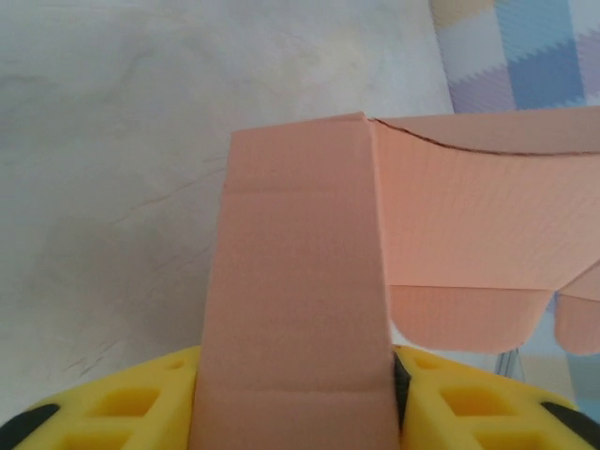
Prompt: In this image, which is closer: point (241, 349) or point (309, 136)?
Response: point (241, 349)

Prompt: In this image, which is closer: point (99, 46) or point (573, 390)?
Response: point (99, 46)

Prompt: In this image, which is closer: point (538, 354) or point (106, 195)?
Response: point (106, 195)

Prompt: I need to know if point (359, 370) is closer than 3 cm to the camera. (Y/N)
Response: N

